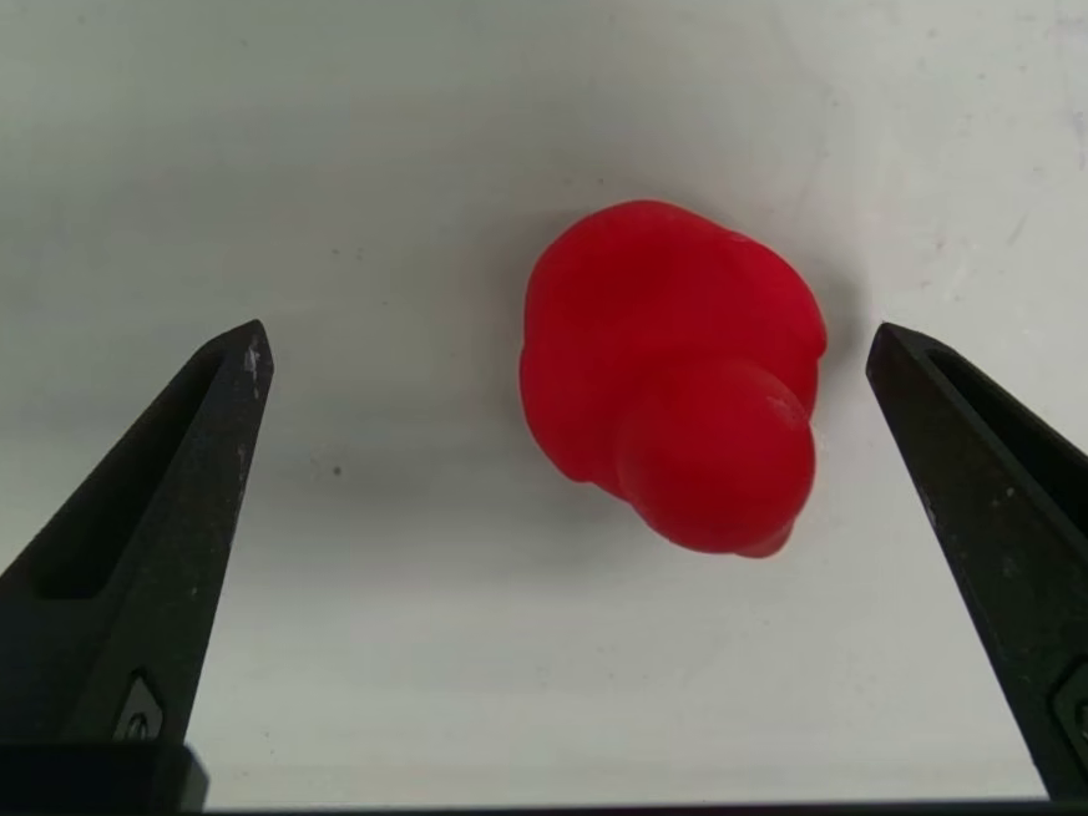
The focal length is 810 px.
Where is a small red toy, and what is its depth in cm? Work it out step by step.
Pixel: (673, 350)
Opposite edges: (656, 529), (687, 211)
Apparent size = √((687 - 656)² + (529 - 211)²) = 320 px
Real size ≈ 4.4 cm
Depth = focal length · real size / apparent size = 810 · 4.4 / 320 = 11.1 cm
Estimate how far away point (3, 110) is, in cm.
13.4
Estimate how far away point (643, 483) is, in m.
0.10
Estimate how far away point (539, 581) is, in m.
0.15
